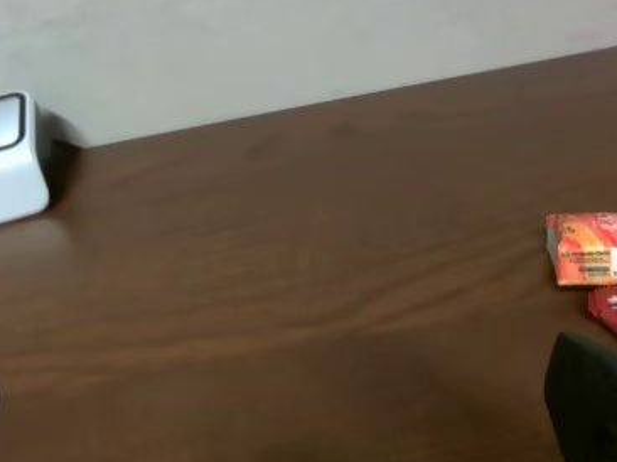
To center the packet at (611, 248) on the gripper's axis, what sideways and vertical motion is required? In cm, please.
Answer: The alignment correction needed for the packet at (611, 248) in the tool frame is 18.6 cm right and 7.9 cm down.
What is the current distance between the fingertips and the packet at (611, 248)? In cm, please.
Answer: The gap from the gripper tips to the packet at (611, 248) is around 27.1 cm.
